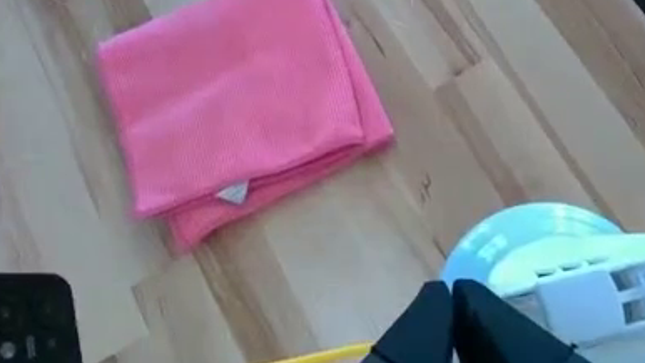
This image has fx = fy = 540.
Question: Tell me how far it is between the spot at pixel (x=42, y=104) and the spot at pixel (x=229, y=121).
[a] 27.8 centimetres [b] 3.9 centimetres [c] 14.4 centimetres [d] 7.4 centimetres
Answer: [c] 14.4 centimetres

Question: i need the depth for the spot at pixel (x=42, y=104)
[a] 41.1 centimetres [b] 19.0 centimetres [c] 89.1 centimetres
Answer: [a] 41.1 centimetres

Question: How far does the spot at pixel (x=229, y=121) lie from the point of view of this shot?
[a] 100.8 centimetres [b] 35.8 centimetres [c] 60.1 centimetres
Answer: [b] 35.8 centimetres

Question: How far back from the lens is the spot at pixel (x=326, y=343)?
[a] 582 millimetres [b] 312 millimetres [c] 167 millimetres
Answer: [b] 312 millimetres

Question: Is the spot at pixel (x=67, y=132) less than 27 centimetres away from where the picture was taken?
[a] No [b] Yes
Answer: [a] No

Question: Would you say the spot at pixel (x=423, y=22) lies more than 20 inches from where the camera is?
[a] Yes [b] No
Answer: [b] No

